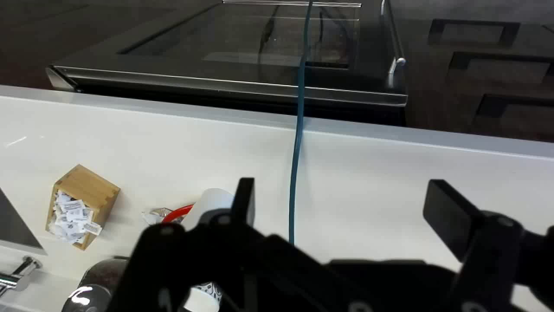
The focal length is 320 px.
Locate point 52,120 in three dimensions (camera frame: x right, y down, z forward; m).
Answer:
(-0.394, -0.063, 0.553)

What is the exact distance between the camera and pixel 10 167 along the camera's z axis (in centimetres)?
65.8

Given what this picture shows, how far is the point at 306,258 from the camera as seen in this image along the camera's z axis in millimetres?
89

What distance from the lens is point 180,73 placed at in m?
0.52

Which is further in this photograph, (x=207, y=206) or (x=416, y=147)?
(x=207, y=206)

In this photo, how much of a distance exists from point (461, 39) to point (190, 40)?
0.71 m

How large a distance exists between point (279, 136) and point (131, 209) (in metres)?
0.39

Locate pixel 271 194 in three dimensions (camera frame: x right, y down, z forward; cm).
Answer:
(-1.4, 6.4, 53.7)

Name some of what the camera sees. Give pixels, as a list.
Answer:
- cord [296, 160]
- cup [212, 291]

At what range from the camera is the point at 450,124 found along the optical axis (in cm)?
47.8

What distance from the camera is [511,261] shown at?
0.289ft

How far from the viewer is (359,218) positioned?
20.50 inches

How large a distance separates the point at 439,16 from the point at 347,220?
0.86m

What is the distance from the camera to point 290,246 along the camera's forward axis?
9.5 centimetres

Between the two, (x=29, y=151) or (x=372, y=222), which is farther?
(x=29, y=151)

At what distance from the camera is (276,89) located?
1.589 ft

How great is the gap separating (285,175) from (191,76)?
220mm
